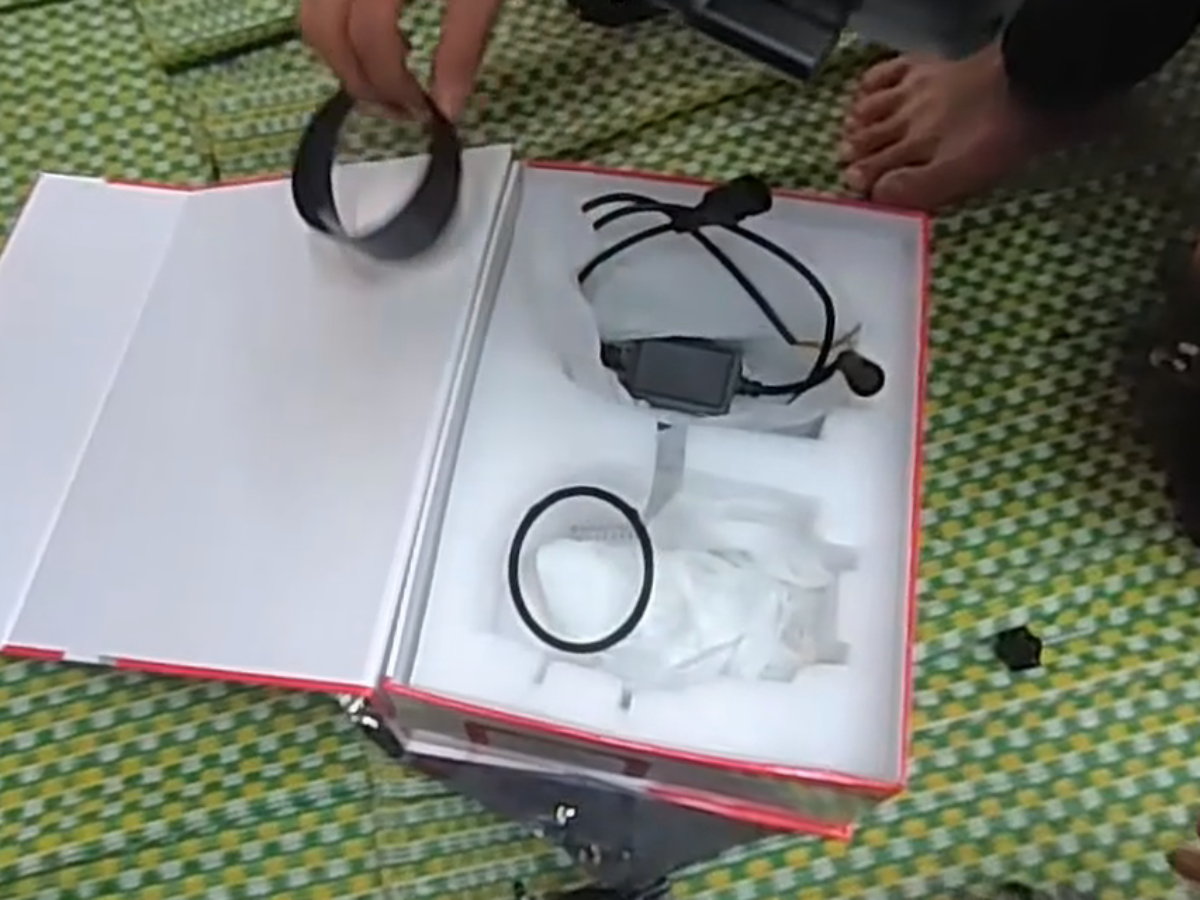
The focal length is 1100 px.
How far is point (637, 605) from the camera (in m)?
0.52
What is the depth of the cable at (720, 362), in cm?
54.5
